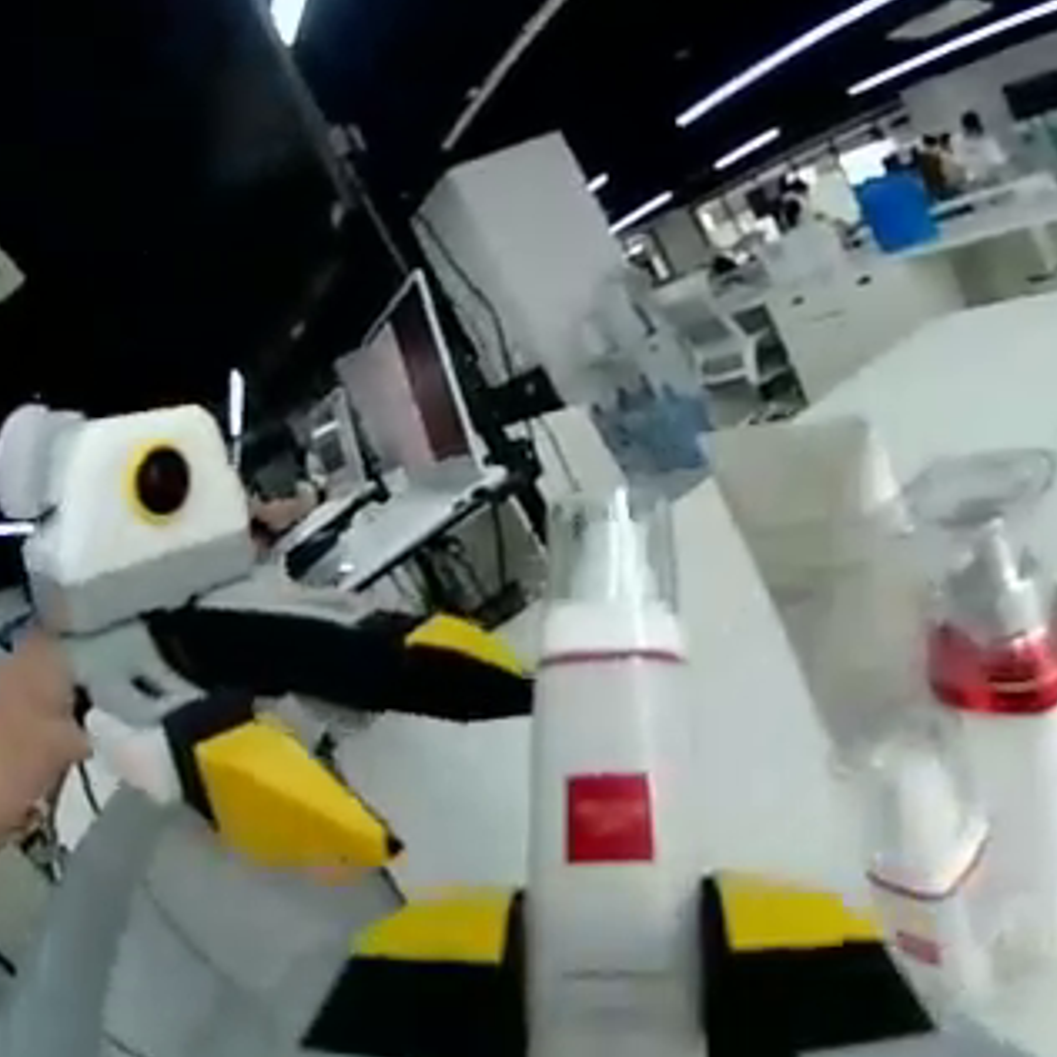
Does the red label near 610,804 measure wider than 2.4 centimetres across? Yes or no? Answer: no
